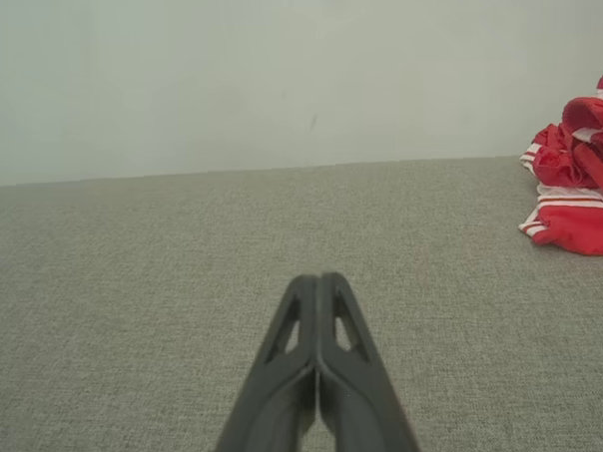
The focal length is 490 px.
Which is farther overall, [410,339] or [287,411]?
[410,339]

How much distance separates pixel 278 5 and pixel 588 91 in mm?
354

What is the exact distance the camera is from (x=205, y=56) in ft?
1.868

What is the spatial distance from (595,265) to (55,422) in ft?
0.932

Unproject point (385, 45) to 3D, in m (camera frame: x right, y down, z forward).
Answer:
(0.092, -0.197, 0.535)

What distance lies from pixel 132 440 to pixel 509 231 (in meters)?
0.240

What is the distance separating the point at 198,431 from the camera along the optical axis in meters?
0.206

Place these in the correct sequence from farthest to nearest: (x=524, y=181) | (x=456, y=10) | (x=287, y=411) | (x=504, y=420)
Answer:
(x=456, y=10) → (x=524, y=181) → (x=504, y=420) → (x=287, y=411)

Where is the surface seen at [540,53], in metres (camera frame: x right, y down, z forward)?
(0.258, -0.186, 0.515)

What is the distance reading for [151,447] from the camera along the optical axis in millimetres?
203

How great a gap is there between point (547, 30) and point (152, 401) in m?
0.517

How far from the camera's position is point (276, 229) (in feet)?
1.098

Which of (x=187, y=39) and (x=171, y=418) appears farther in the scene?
(x=187, y=39)

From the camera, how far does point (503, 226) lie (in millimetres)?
310

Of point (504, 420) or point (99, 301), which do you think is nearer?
point (504, 420)

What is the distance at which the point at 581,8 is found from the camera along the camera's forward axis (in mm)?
487

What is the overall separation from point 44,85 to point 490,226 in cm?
55.7

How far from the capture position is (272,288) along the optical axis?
0.277m

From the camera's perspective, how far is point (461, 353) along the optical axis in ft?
0.726

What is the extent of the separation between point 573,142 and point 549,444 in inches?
8.70

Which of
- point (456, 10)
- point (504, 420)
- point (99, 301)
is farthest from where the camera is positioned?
point (456, 10)

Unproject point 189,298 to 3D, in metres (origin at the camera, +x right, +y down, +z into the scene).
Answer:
(-0.062, 0.041, 0.278)

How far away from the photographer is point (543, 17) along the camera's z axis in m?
0.498
